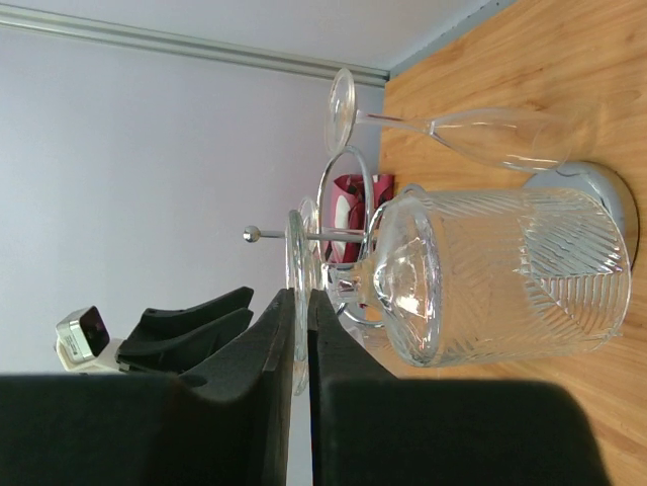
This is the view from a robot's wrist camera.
| depth at pixel x=383, y=129 | 887 mm |
| extra camera distance pixel x=277, y=148 compared to pixel x=632, y=135 | 542 mm |
| pixel x=120, y=219 distance from lens | 839 mm |
| depth at pixel x=153, y=129 | 837 mm |
| pixel x=370, y=160 depth (from camera) | 959 mm |
| pixel x=241, y=114 camera distance | 878 mm |
